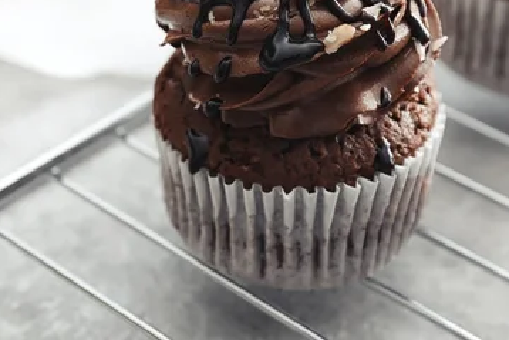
- the chocolate frosting swirl at (299, 22) distance from lens (centimetres): 42.4
- measured distance the white pleated cupcake wrapper at (297, 221) to the chocolate frosting swirl at (299, 22) (centimetres): 5.1
- the spot at pixel (252, 63) depth estimate (centimetres): 42.6
- d(the spot at pixel (205, 22), the spot at pixel (171, 151)) (centimetres): 3.8
- measured depth of the white pleated cupcake wrapper at (297, 221) (centimetres): 44.1
- the spot at pixel (9, 29) z distance from camera (centimetres): 57.7
- the spot at pixel (205, 22) depth (from camera) (centimetres): 42.9
- the spot at pixel (171, 151) depth value (centimetres): 44.8
